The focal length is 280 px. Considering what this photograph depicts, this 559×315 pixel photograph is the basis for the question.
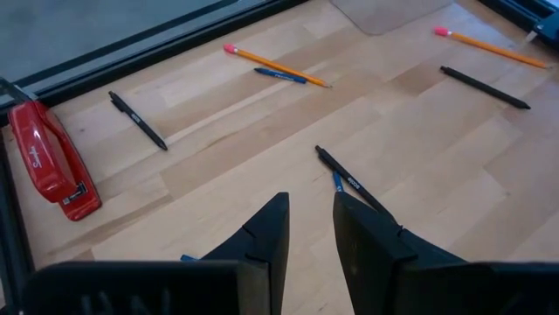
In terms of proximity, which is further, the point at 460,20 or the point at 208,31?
the point at 460,20

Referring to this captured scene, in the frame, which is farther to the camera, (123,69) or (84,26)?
(84,26)

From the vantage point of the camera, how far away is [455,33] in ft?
1.702

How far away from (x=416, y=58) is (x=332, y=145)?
243mm

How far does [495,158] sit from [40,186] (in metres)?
0.579

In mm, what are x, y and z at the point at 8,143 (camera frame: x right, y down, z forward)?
(-386, -22, 395)

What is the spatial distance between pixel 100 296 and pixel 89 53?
2228 mm

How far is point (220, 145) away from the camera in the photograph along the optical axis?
0.401m

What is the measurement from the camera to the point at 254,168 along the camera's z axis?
385 mm

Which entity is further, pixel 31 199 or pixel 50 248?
pixel 31 199

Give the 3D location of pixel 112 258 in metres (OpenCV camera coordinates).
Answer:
(-0.198, 0.115, 0.327)

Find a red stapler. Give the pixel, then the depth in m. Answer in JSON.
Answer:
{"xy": [48, 157], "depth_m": 0.322}

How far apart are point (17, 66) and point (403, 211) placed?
7.638 ft

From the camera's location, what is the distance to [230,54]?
19.09 inches

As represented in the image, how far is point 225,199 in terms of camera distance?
0.363 m

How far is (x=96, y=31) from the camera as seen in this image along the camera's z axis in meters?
1.893

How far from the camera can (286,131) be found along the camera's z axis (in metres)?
0.414

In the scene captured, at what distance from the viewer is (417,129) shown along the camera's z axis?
420mm
